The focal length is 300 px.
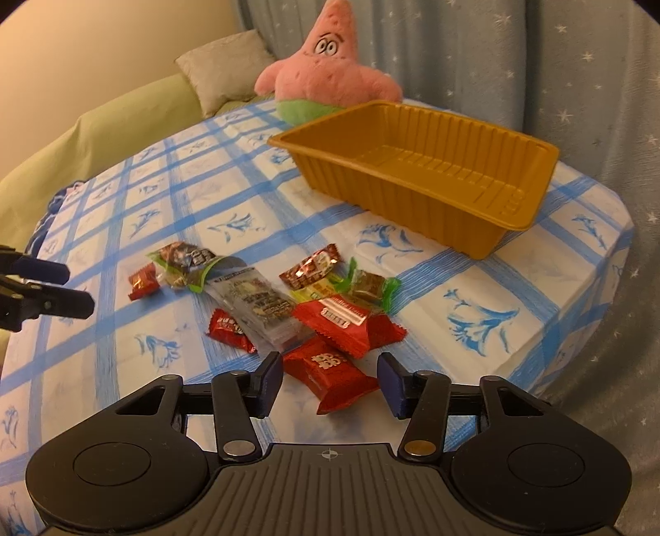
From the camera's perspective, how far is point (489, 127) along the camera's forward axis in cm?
30.4

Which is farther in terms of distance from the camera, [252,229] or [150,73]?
[150,73]

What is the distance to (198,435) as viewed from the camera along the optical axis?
16.9 cm

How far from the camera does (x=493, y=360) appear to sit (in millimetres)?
179

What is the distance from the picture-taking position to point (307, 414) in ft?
0.584

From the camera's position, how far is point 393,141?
1.338 feet

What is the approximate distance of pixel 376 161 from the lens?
386mm

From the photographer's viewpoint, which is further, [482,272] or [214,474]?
[482,272]

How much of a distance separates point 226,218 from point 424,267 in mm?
228

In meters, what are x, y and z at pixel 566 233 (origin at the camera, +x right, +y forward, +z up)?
(0.253, 0.255, 0.056)

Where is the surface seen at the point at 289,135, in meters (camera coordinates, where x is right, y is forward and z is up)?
(-0.045, 0.318, 0.169)

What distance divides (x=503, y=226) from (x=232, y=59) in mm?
1469

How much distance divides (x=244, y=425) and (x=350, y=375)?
0.104 m

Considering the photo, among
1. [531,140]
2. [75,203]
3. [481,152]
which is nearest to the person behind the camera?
[531,140]

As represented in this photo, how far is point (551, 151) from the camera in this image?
25.7 centimetres

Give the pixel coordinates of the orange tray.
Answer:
(446,206)

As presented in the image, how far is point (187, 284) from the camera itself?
0.800 ft

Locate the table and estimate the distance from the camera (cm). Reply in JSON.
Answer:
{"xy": [474, 289], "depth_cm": 22.2}

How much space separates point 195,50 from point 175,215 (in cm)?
131.1
